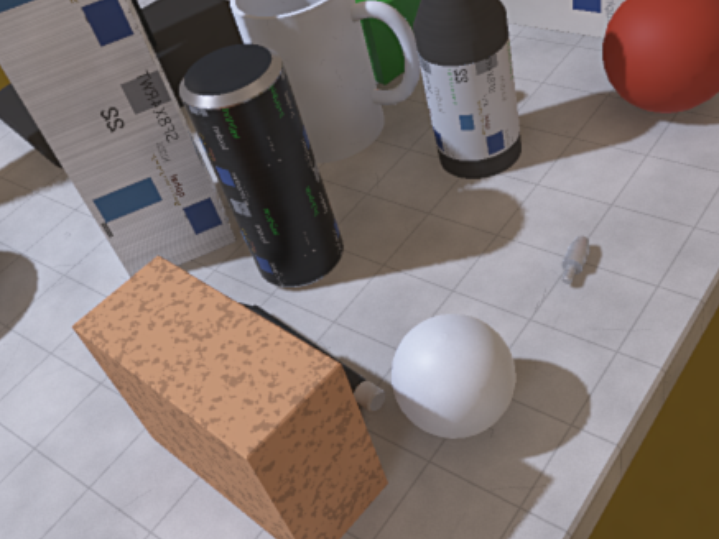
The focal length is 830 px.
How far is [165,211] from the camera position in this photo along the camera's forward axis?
49.7cm

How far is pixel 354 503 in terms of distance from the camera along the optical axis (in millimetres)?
366

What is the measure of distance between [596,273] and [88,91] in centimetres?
28.3

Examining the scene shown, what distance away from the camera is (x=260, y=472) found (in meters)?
0.308

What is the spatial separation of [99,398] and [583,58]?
15.40 inches

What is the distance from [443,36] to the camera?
1.489ft

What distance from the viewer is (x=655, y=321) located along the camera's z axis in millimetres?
412

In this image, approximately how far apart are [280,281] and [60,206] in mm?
214

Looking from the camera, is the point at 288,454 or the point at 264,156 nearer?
the point at 288,454

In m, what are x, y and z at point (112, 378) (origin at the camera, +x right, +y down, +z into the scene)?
(-0.114, 0.051, 0.389)

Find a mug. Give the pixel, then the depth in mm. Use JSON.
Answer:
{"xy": [324, 50], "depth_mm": 510}

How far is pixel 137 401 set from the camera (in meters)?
0.385

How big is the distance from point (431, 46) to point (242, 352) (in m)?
0.218

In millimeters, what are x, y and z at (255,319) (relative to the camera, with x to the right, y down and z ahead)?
(-43, 21, 346)

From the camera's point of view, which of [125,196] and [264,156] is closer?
[264,156]

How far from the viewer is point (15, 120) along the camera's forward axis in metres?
0.684

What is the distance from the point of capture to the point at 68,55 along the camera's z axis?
42.1 centimetres
